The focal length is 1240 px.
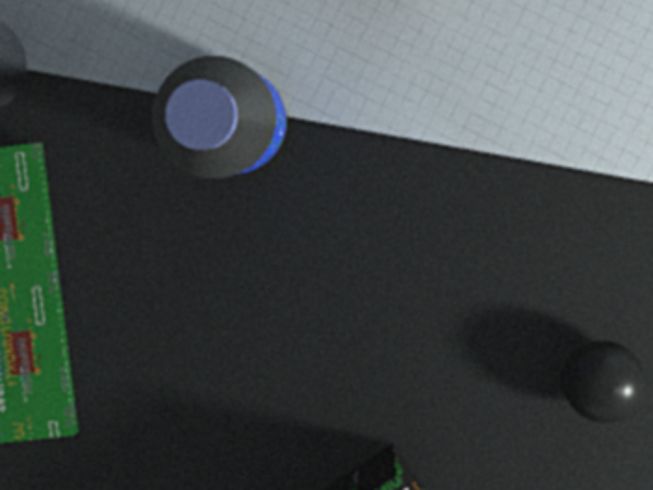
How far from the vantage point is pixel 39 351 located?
2.268 ft

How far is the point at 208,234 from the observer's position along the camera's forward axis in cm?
69.4

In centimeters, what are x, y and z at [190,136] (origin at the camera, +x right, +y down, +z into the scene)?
(-5.9, -4.7, 53.0)

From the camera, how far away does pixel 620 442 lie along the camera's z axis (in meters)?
0.698

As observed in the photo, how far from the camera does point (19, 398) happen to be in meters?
0.694

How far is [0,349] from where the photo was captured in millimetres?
692

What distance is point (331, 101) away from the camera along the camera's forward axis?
2.253ft

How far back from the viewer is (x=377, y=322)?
69.6cm

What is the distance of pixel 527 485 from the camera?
27.61 inches
